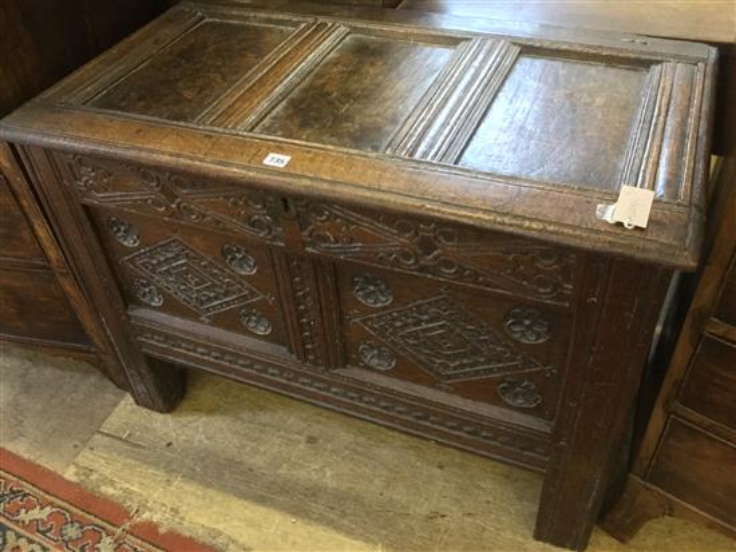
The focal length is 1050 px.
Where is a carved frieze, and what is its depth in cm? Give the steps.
Pixel: (348, 393)
Endpoints: (139, 333), (545, 449)
Size in the image = √((545 - 139)² + (449 - 333)²) = 422 px
Actual size ≈ 78.5 cm
Depth = focal length · actual size / size in the image = 1050 · 78.5 / 422 = 195.3 cm
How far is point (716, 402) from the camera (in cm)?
169.9
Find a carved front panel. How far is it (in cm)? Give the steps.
Pixel: (438, 251)
Endpoints: (299, 219), (572, 278)
Size in the image = √((572 - 299)² + (278 - 219)²) = 279 px
Actual size ≈ 43.2 cm
Depth = focal length · actual size / size in the image = 1050 · 43.2 / 279 = 162.6 cm
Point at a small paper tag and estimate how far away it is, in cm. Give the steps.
Pixel: (628, 207)
Endpoints: (596, 215), (653, 199)
Size in the image = √((653 - 596)² + (215 - 199)²) = 59 px
Actual size ≈ 8.6 cm
Depth = focal length · actual size / size in the image = 1050 · 8.6 / 59 = 153.1 cm
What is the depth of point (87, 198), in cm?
186.5
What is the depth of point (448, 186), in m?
1.580
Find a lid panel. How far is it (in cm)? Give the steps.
Pixel: (193, 71)
Endpoints: (94, 106), (289, 28)
Size in the image = √((289 - 94)² + (106 - 28)²) = 210 px
Actual size ≈ 38.0 cm
Depth = focal length · actual size / size in the image = 1050 · 38.0 / 210 = 190.0 cm
